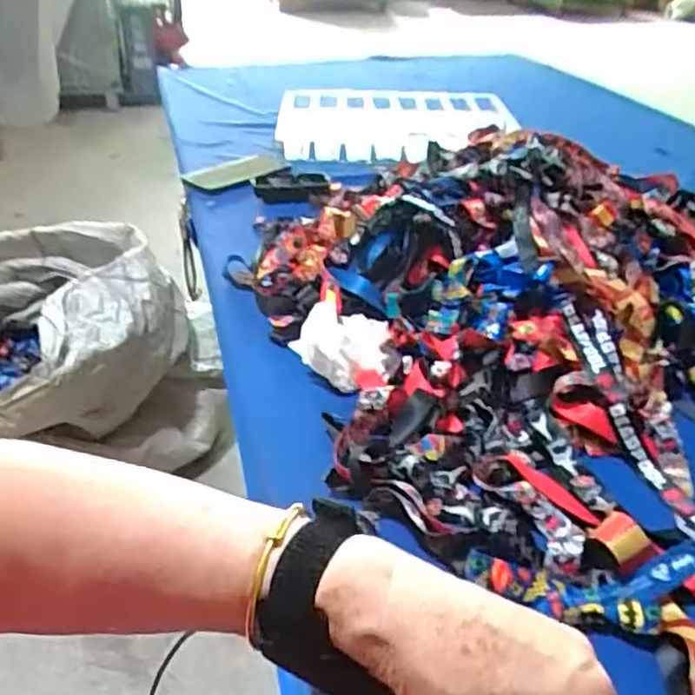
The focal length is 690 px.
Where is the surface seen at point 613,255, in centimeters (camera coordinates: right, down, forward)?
(26.4, -9.1, 68.2)

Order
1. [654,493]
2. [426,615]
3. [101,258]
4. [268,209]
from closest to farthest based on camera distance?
[426,615], [654,493], [268,209], [101,258]

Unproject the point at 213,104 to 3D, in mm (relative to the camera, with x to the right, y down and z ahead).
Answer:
(-275, -498, 1412)

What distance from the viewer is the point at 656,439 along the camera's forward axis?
1.795 ft

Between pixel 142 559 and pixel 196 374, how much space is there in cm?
124.8

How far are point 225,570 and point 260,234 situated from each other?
0.647 metres

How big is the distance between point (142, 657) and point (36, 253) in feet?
2.894

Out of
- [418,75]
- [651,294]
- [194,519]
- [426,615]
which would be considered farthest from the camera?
[418,75]

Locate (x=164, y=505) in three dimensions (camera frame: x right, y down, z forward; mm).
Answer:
(-85, 73, 320)

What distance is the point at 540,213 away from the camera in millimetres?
691

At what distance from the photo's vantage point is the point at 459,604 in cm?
28.5

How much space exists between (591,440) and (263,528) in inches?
13.42

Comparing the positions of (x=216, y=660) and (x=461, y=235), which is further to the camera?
(x=216, y=660)

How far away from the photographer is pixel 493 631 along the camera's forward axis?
0.275 m

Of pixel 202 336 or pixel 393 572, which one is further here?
pixel 202 336

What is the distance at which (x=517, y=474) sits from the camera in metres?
0.520

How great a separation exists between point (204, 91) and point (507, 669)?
1421 millimetres

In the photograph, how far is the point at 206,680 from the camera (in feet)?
3.623

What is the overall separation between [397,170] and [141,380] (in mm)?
693

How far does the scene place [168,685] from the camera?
1.101 metres

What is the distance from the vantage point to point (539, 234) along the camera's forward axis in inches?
26.98

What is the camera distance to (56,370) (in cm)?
114.1

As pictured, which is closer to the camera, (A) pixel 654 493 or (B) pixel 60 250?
(A) pixel 654 493
